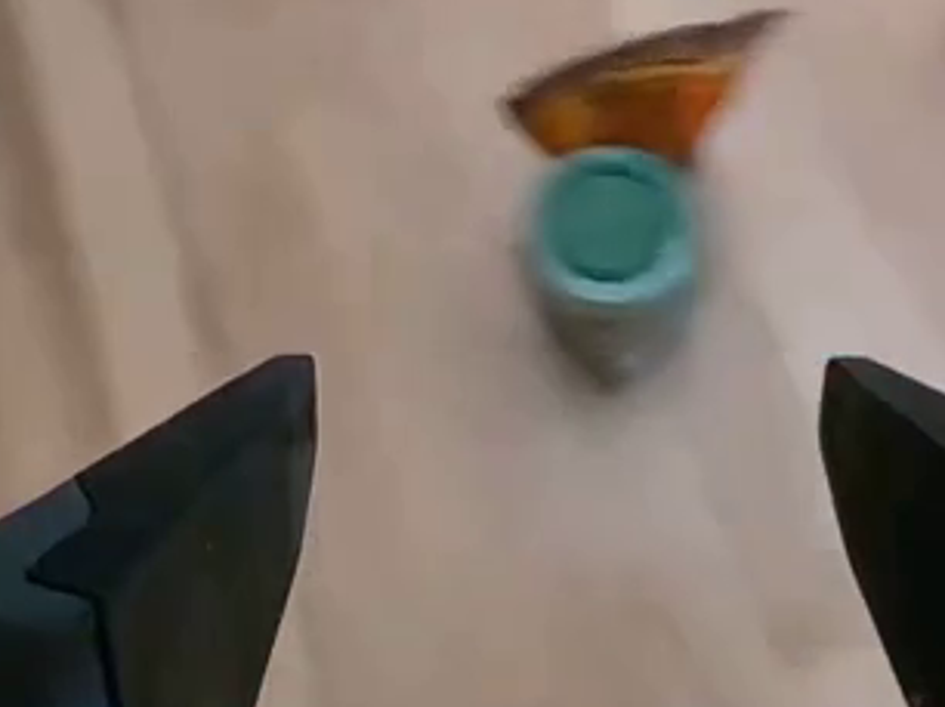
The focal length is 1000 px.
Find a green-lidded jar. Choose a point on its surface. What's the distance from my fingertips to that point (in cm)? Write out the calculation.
Where the fingertips would meet: pixel (570, 388), depth ≈ 10.9 cm
Green-lidded jar: pixel (609, 248), depth ≈ 26.0 cm
Forward = object depth - fingertip depth = 26.0 - 10.9 = 15.1 cm
Right of the fingertips ≈ 2.5 cm
Down from the fingertips ≈ -1.1 cm
Total distance = √(forward² + right² + down²) = √(15.1² + 2.5² + (-1.1)²) = 15.3 cm
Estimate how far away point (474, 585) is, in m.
0.336
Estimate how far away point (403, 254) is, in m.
0.382
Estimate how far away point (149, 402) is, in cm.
37.7
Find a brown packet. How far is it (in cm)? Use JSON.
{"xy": [637, 94], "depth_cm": 31.7}
